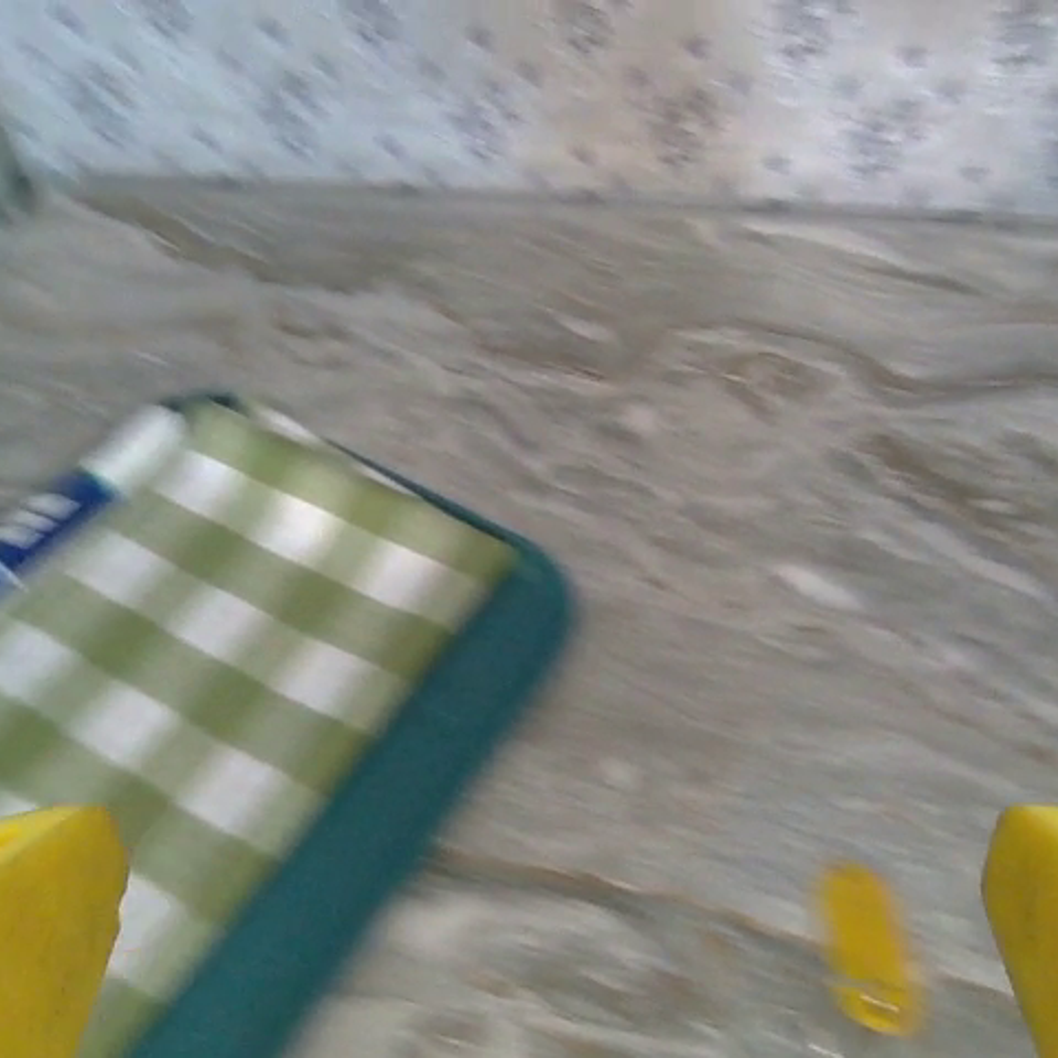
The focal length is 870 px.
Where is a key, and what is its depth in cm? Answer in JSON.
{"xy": [862, 951], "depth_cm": 26.4}
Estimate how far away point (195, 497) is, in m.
0.359
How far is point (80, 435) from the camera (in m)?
0.397
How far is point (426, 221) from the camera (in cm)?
50.4
